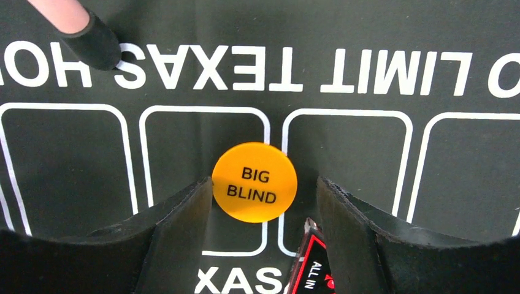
Question: How far off are the gripper fingertips from the orange button?
Answer: 1 cm

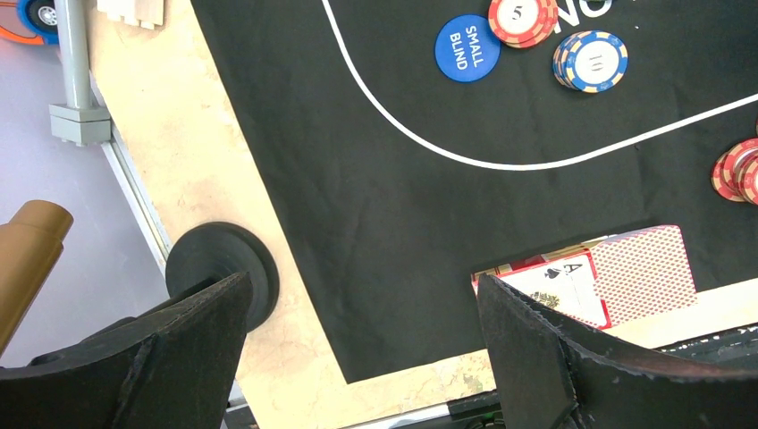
Question: How far off are the gripper fingertips from the blue button?
Answer: 22 cm

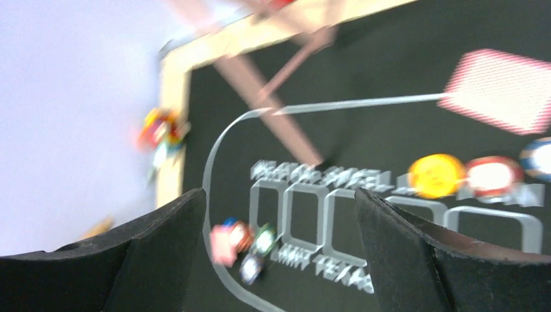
Question: How far off are the gripper fingertips from the red chip near (494, 172)?
Answer: 25 cm

